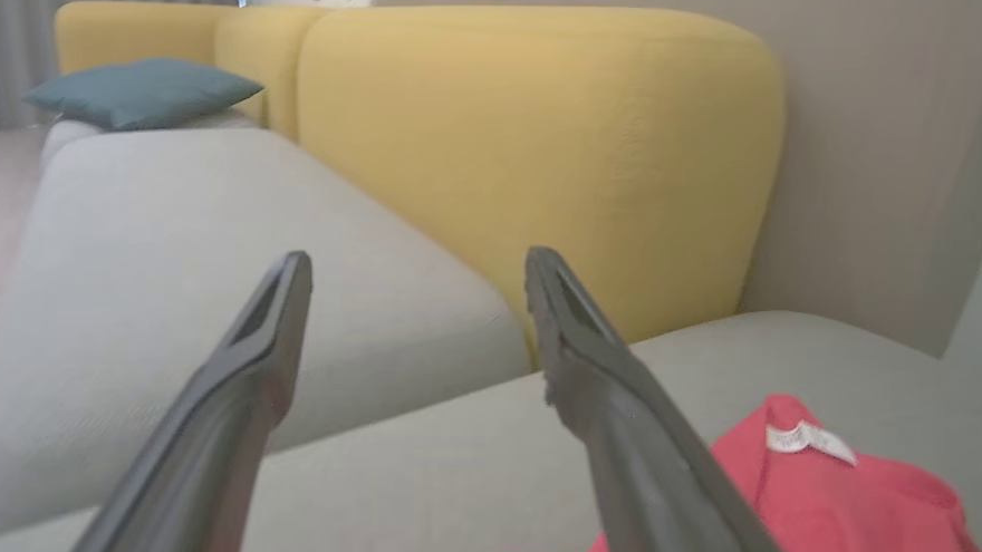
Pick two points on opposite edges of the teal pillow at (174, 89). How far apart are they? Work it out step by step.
True size ~ 52.4 cm
Opposite edges: (50, 111), (245, 78)
Size in the image = sqrt((245 - 50)**2 + (111 - 78)**2) = 198 px
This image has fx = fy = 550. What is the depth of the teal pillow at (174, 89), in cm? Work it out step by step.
Distance from the camera = focal length * true size / size in the image = 550 * 52.4 / 198 = 145.6 cm
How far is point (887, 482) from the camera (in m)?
0.318
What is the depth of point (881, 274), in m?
0.626
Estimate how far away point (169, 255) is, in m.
0.655
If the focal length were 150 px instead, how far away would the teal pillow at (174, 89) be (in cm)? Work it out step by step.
Distance from the camera = focal length * true size / size in the image = 150 * 52.4 / 198 = 39.7 cm
